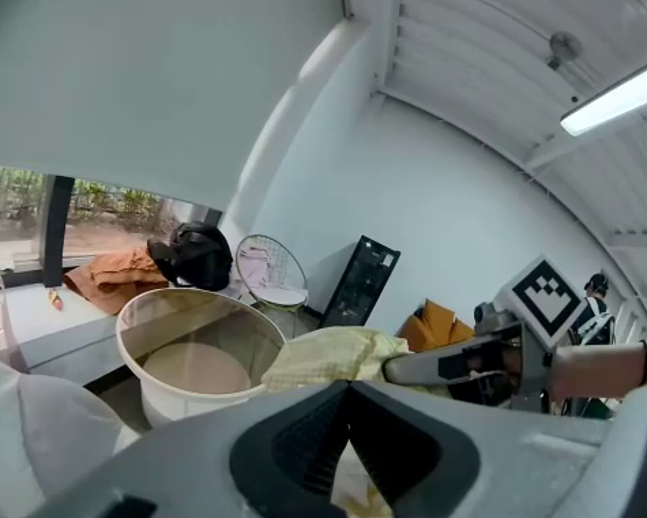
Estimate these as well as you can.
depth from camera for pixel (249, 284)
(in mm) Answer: About 1128 mm
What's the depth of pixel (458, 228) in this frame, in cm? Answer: About 199.9 cm
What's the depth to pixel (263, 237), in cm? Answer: About 139.6 cm
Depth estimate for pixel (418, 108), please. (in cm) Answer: About 205.7 cm
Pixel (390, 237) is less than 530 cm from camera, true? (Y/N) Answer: Y
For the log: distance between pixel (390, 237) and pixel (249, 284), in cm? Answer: About 156.8 cm
